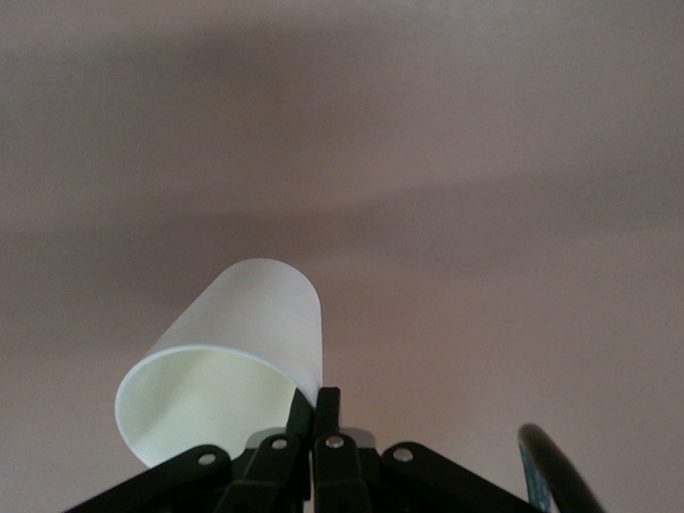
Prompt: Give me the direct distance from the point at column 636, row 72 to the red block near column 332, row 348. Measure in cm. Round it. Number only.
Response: can't see any red block

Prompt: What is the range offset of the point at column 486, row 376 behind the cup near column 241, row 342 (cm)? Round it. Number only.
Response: 23

